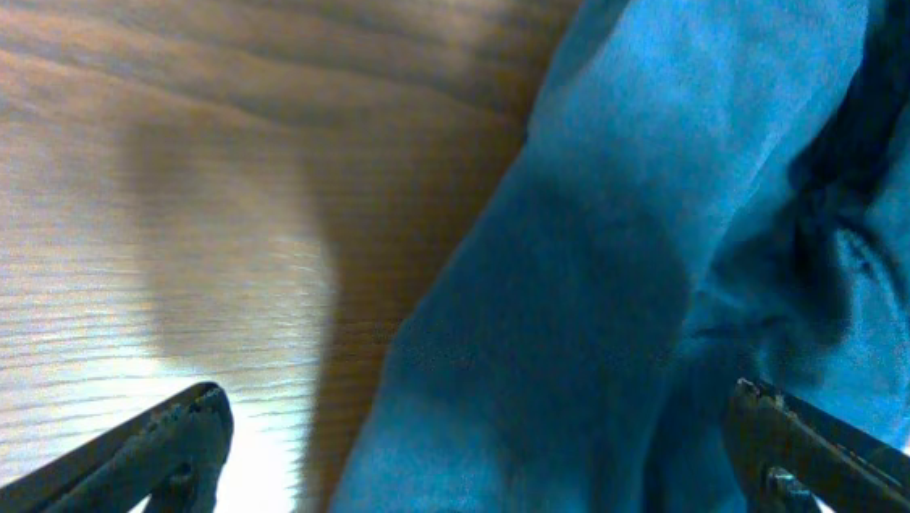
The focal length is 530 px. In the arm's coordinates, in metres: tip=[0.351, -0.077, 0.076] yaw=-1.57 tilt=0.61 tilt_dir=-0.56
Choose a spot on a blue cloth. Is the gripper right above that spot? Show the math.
Blue cloth: at (621, 295)
Spot straight below the gripper: (460, 397)
Offset right in the image ≈ 0.032 m
Offset up in the image ≈ 0.020 m
Image right, in the arm's axes = (cos(yaw), sin(yaw)) = (cos(-1.57), sin(-1.57)) = (0.001, -1.000)
Image up, in the arm's axes = (-sin(yaw), cos(yaw)) = (1.000, 0.001)
Move = offset right · image right + offset up · image up = 0.032 · (0.001, -1.000) + 0.020 · (1.000, 0.001) = (0.020, -0.032) m
Goal = tip + move = (0.351, -0.077) + (0.020, -0.032) = (0.371, -0.109) m
Length of the move = √(0.020² + (-0.032)²) = 0.038 m
Lined up (within 0.02 m)? 0.038 ≥ 0.02, so no
